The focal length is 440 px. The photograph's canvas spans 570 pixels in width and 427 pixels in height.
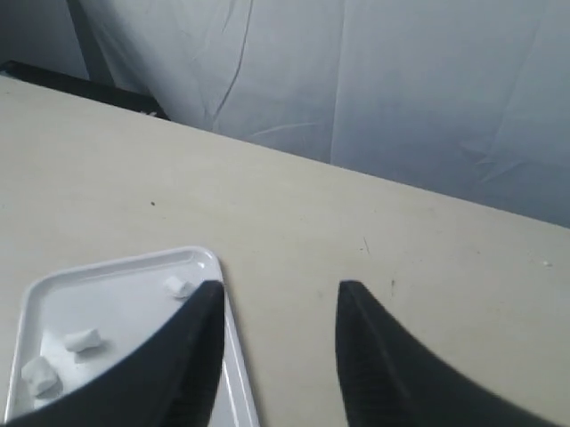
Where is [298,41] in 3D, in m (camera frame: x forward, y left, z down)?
(0.686, -0.024, -0.240)

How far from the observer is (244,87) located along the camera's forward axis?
796 millimetres

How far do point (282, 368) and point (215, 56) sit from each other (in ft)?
1.872

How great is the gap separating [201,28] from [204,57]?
0.173ft

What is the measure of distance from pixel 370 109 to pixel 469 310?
0.358 m

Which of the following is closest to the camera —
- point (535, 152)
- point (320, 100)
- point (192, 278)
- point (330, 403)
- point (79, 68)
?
point (330, 403)

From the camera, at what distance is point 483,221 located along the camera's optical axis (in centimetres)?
56.1

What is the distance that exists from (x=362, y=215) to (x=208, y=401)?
0.479 metres

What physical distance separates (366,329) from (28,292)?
45.5 centimetres

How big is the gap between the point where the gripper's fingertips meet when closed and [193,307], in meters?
0.030

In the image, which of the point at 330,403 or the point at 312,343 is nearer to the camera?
the point at 330,403

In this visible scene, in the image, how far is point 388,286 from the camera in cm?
47.9

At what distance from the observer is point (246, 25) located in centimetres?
71.4

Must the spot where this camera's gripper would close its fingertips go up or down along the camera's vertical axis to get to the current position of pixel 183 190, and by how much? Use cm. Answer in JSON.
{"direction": "up", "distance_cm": 3.7}

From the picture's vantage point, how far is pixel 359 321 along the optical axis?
0.308 feet

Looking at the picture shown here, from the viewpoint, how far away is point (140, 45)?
34.18 inches

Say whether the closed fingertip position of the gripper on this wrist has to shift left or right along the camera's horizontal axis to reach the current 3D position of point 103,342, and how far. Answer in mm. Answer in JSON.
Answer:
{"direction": "left", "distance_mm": 168}

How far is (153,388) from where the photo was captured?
0.068 metres

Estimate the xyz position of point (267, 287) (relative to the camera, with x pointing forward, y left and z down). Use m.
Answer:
(0.472, 0.017, 0.100)

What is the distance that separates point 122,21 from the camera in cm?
85.3

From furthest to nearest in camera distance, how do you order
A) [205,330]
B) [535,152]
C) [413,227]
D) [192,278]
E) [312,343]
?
1. [535,152]
2. [413,227]
3. [192,278]
4. [312,343]
5. [205,330]

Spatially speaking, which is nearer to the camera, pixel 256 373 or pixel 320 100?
pixel 256 373

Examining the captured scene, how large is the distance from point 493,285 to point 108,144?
1.822 ft

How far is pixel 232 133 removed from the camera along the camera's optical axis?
88.7 centimetres

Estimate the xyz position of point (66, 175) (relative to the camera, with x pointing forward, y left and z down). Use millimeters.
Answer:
(606, 298, -26)

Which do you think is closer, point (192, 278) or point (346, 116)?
point (192, 278)

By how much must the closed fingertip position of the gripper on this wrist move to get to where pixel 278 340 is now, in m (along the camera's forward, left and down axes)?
(0.306, 0.005, 0.109)
